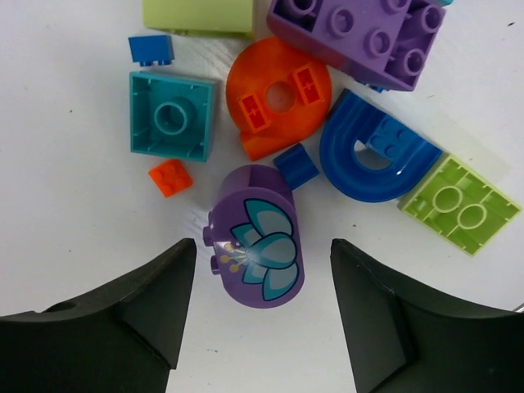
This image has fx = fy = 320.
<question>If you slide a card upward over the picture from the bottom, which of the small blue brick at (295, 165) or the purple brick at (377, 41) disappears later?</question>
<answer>The purple brick.</answer>
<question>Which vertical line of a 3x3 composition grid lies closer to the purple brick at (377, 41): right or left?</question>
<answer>Right.</answer>
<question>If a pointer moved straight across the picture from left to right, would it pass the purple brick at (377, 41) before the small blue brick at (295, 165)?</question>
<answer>No.</answer>
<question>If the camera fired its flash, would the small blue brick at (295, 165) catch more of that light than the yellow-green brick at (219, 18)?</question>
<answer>No.</answer>
